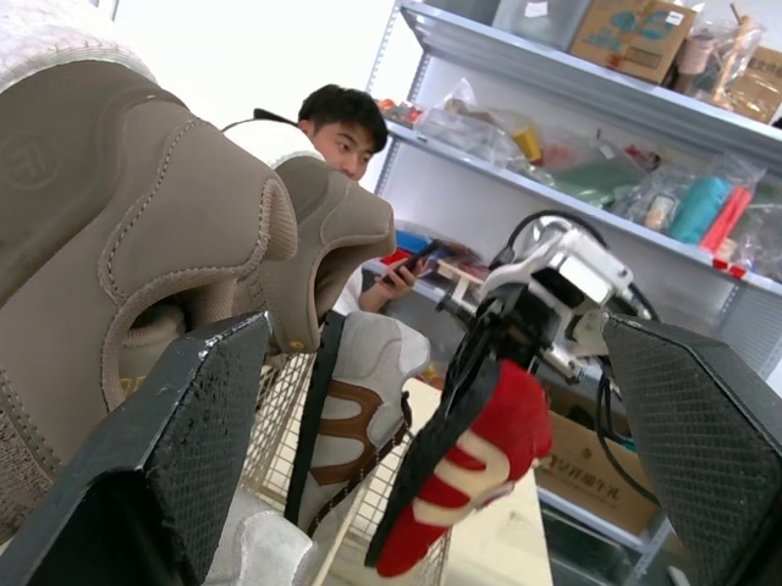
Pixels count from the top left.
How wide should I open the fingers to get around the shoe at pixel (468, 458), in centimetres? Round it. 5 centimetres
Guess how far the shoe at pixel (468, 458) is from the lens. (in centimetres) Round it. 26 centimetres
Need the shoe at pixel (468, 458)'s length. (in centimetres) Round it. 15 centimetres
